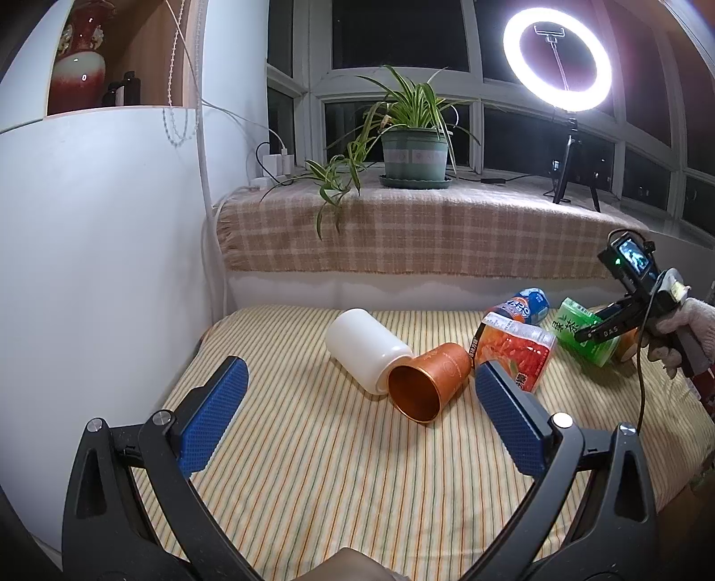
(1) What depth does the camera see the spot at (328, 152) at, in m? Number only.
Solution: 1.069
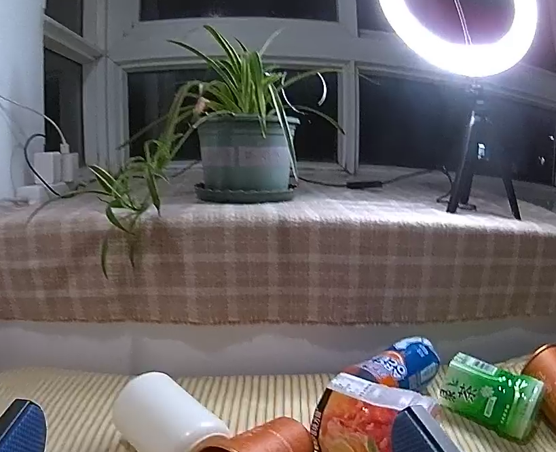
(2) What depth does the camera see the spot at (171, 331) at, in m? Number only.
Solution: 0.486
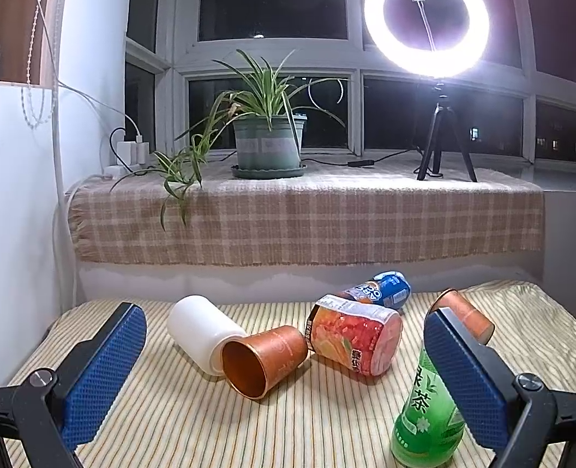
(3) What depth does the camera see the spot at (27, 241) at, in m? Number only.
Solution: 0.420
